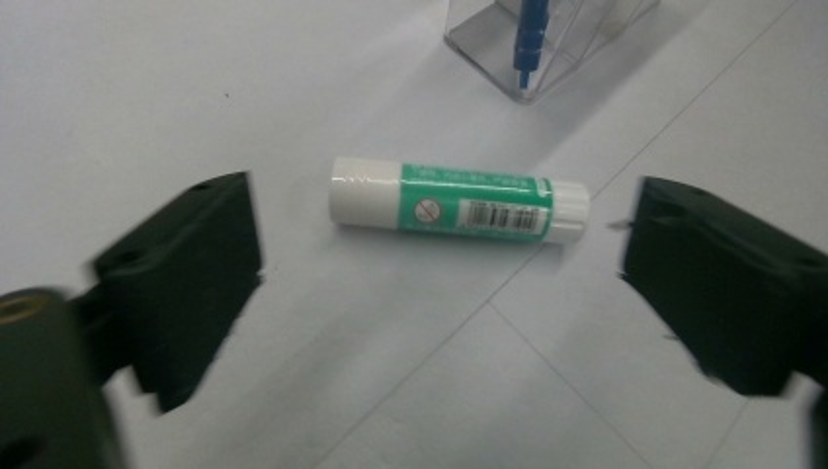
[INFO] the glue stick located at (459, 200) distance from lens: 15.3 cm
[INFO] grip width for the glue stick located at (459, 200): 2.4 cm
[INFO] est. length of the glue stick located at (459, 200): 9.5 cm
